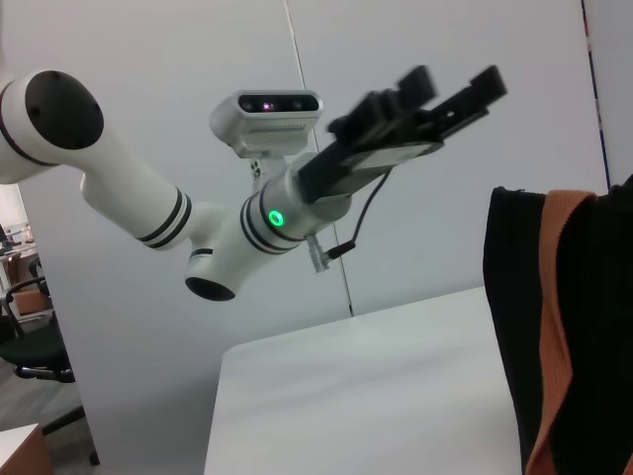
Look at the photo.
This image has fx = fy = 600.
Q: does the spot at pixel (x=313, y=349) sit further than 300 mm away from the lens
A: Yes
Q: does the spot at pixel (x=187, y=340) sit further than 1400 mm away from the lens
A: No
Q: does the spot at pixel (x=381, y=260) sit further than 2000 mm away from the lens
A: No
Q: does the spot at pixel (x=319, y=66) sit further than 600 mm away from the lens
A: Yes
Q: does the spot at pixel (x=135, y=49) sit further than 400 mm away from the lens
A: Yes
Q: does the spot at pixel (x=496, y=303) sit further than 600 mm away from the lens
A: No
